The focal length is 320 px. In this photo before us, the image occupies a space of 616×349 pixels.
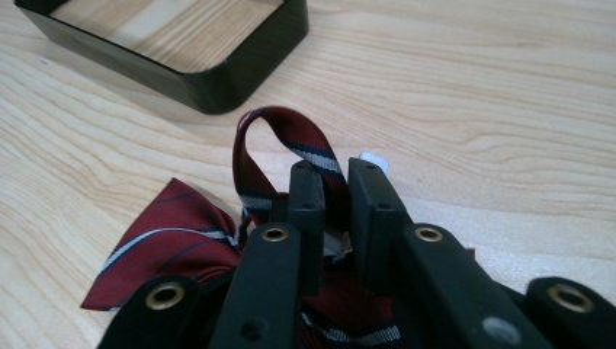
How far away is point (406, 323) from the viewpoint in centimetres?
7.0

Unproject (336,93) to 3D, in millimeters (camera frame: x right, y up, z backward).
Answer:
(16, 44, -170)

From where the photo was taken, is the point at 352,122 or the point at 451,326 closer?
the point at 451,326

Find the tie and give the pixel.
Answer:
(175,246)

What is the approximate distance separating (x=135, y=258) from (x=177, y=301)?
0.058 metres

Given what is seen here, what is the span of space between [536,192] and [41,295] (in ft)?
0.696

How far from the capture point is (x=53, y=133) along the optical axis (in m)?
0.186

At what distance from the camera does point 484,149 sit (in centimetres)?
14.0

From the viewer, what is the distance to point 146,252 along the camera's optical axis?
0.348 feet

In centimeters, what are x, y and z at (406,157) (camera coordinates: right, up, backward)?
(4.5, 0.8, -14.3)

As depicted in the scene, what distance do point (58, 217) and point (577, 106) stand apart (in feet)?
0.830

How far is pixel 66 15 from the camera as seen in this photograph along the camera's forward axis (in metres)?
0.240

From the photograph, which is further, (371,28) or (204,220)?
(371,28)

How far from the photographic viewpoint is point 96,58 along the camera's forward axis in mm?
208

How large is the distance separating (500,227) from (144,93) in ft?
0.660

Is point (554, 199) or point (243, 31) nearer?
point (554, 199)

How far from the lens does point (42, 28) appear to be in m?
0.223

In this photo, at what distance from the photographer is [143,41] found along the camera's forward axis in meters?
0.208
